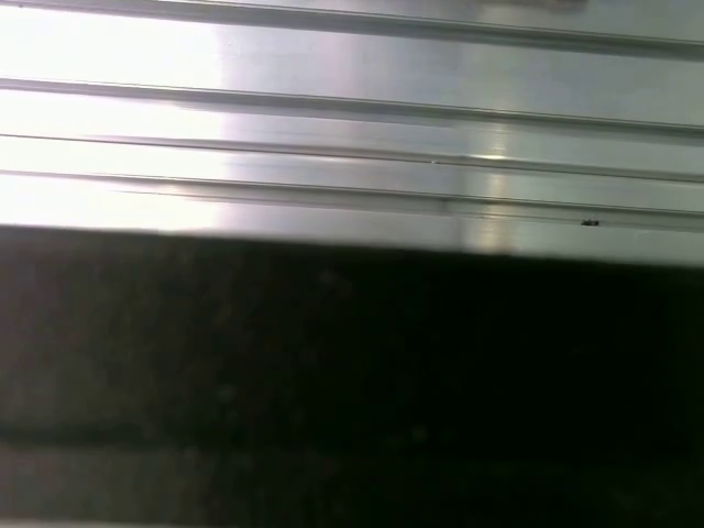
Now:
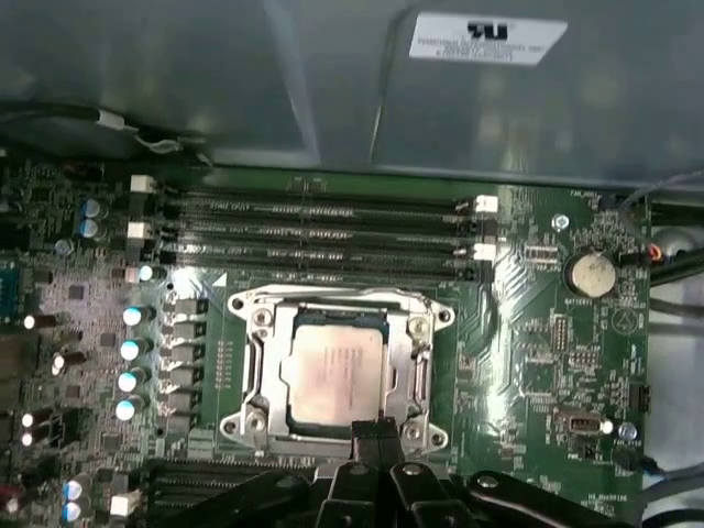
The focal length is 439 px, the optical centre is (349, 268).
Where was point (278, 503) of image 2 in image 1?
on the gripper
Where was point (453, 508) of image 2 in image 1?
on the gripper
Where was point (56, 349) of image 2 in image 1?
out of view
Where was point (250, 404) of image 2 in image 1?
out of view
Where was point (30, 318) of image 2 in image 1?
out of view
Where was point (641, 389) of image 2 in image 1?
out of view
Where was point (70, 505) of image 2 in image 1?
out of view
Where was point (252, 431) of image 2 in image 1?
out of view
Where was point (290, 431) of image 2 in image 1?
out of view
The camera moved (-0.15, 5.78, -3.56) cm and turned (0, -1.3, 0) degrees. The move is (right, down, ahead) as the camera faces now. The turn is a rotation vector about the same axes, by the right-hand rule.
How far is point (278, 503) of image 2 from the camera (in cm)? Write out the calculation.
Match in image 1: it moves with the camera, so can't triangulate
Estimated depth: about 9.8 cm
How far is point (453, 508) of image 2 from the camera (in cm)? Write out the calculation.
Match in image 1: it moves with the camera, so can't triangulate
Estimated depth: about 9.0 cm
